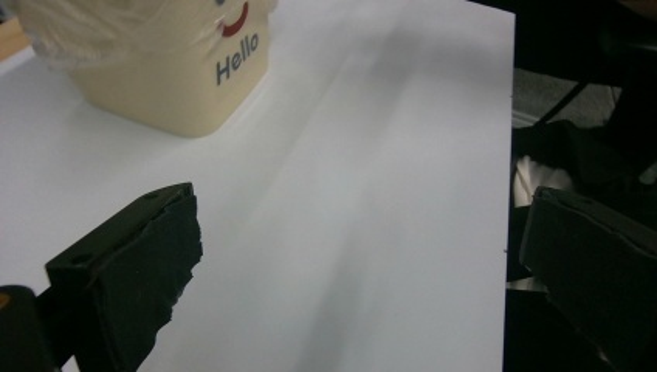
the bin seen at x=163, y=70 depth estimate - 24 centimeters
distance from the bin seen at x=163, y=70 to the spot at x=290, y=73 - 15 centimeters
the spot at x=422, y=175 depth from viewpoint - 29 centimeters
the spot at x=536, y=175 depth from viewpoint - 35 centimeters
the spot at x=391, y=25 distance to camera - 44 centimeters
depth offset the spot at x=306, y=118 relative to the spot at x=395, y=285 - 9 centimeters
